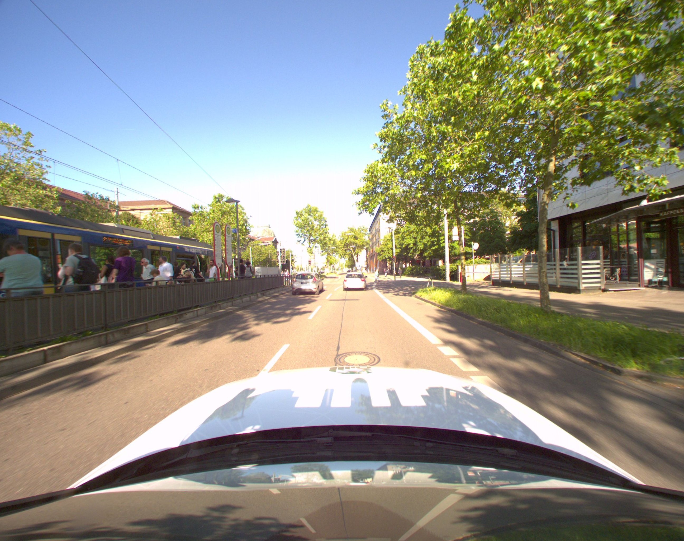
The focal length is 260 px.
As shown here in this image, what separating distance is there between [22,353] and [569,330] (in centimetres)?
916

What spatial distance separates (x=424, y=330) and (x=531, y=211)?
104 ft

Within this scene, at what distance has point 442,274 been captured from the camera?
28.5 metres

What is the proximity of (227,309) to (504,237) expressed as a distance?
41107 millimetres

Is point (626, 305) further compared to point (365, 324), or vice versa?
point (626, 305)

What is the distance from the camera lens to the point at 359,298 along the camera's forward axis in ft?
46.5

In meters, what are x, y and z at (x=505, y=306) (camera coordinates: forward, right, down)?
(6.83, 4.23, 0.98)

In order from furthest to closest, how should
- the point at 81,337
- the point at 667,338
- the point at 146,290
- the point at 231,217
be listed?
1. the point at 231,217
2. the point at 146,290
3. the point at 81,337
4. the point at 667,338

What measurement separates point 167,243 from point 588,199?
2246 cm

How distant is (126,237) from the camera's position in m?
10.1

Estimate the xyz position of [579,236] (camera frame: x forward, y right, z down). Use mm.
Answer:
(17482, 15871, -2178)

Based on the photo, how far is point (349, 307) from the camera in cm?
1073

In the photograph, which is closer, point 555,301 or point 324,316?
point 324,316

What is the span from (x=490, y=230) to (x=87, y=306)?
45636 mm

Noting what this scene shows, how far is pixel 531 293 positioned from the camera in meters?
12.4

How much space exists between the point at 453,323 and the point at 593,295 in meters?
8.01

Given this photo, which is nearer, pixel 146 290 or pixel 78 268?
pixel 78 268

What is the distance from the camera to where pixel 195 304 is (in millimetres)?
8222

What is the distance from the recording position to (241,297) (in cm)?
1157

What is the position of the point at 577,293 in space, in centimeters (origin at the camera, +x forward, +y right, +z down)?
(1136, 1022, 108)

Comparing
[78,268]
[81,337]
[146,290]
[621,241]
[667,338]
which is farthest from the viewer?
[621,241]

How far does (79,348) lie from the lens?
452 centimetres

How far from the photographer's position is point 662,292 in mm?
9855
